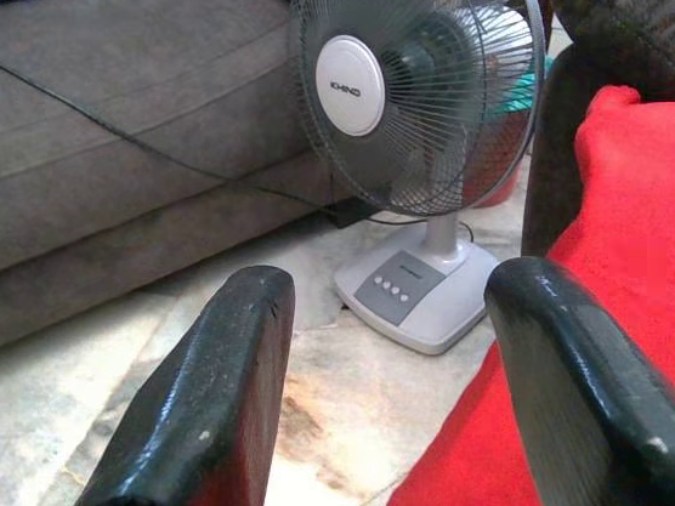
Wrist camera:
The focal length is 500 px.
Query: Is it pixel (323,339) or pixel (668,299) that's farther from the camera? Use a full sentence.
Result: Comparing pixel (323,339) with pixel (668,299), the object at greater depth is pixel (323,339).
Query: Need to know the nearer one: pixel (376,467) or pixel (406,106). Use a full sentence.
Result: In the comparison between pixel (376,467) and pixel (406,106), the closer to the camera is pixel (406,106).
Query: Estimate the true distance between pixel (594,263) and pixel (400,447). (Unit: cm) Use a full sentence.
Result: Taking depth into account, pixel (594,263) and pixel (400,447) are 44.5 centimetres apart.
Query: How distant is pixel (586,35) from pixel (323,339)? (Unit: cm) Use a full sentence.
Result: The vector from pixel (323,339) to pixel (586,35) has a length of 56.7 centimetres.
